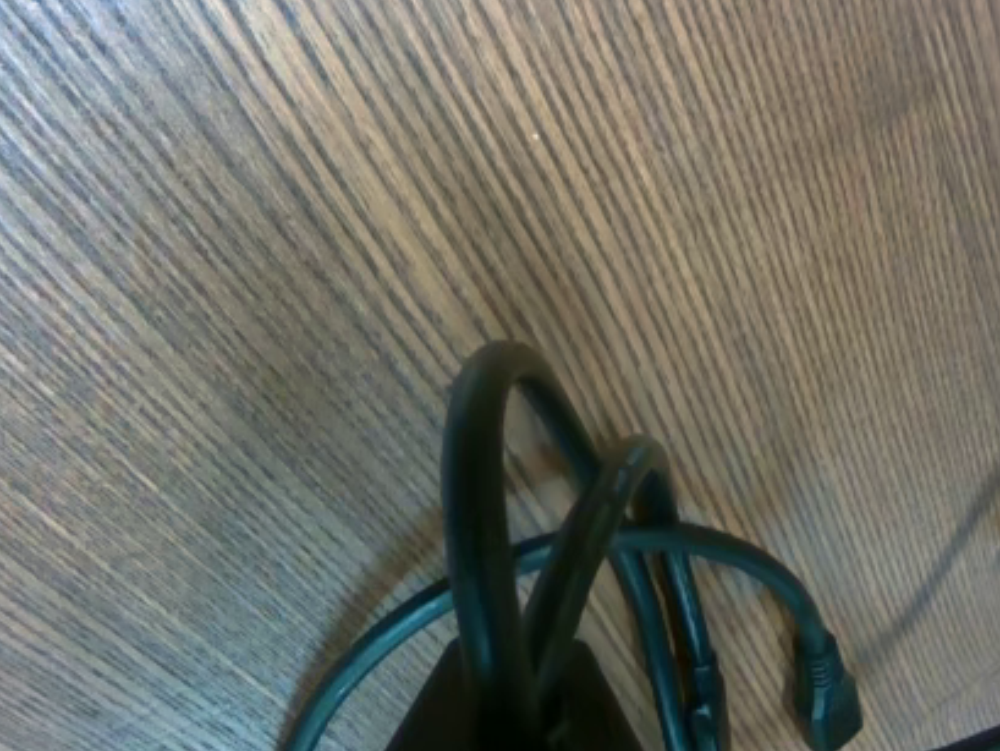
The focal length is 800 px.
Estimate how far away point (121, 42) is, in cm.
9.9
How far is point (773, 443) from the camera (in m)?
0.16
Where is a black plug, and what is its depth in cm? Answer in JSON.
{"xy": [827, 705], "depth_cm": 19.3}
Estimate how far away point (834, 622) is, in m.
0.19
